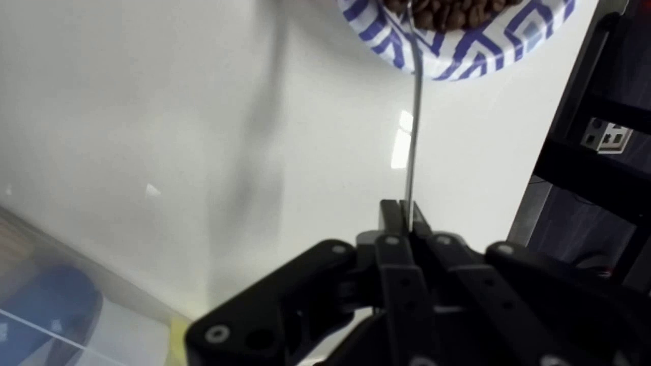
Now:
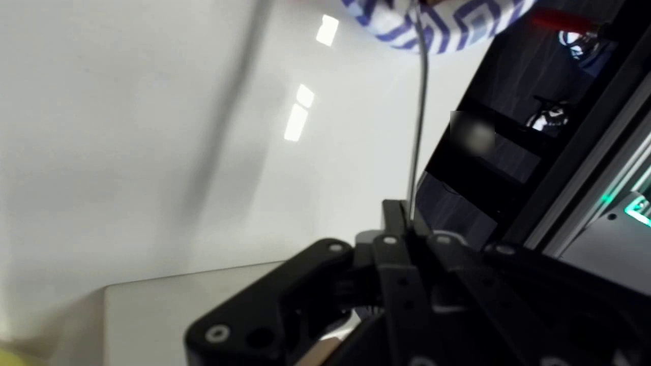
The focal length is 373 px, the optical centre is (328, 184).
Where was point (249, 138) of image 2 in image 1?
[364, 164]
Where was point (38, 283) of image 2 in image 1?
[225, 287]
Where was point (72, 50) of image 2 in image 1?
[243, 118]
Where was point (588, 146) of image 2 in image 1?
out of view
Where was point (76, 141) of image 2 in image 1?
[246, 180]
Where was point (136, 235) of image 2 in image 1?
[287, 249]
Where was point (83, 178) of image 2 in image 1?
[251, 207]
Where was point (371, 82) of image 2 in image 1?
[464, 101]
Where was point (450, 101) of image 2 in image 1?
[548, 105]
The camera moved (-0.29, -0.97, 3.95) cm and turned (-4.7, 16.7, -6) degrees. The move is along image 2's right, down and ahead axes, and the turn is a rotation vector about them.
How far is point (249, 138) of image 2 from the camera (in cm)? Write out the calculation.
In image 1: (364, 164)
Lens distortion: small
Without the rotation = (364, 164) rotated by (4.7, -16.7, 6) degrees = (258, 131)
Parallax in x = 258 - 249 = 9 px, too small to triangulate
Depth by eye ≈ 18.9 cm
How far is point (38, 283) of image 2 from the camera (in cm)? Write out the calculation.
In image 1: (225, 287)
Lens distortion: small
Without the rotation = (225, 287) rotated by (4.7, -16.7, 6) degrees = (87, 248)
Parallax in x = 87 - 38 = 49 px
Pixels from centre = 87 - 328 = -241 px
Depth = (focal length * move right - pixels from centre * move ahead) / parallax = (373 * (-0.29) - (-241) * 3.95) / 49 = (-108.17 - (-951.95)) / 49 = 843.78 / 49 = 17.2 cm
